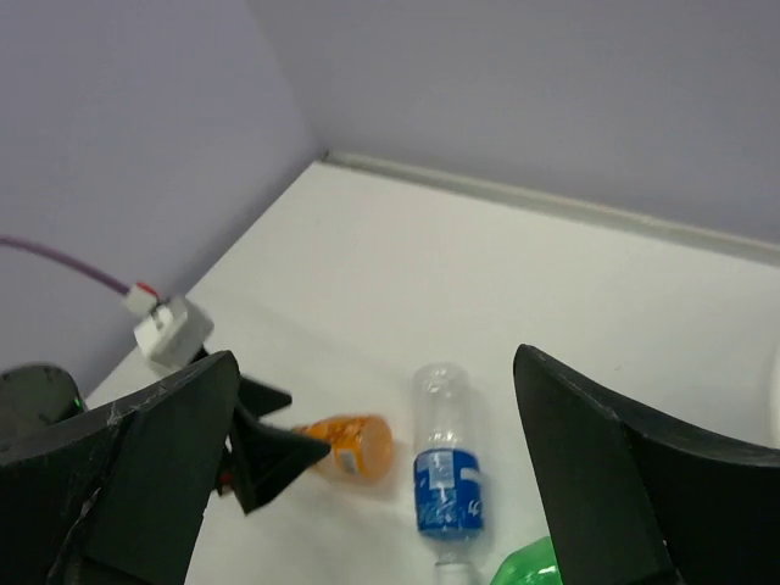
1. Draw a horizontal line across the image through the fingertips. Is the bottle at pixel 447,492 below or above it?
below
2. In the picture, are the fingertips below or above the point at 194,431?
above
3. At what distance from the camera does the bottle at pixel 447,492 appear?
16 in
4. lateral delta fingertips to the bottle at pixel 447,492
right 2 in
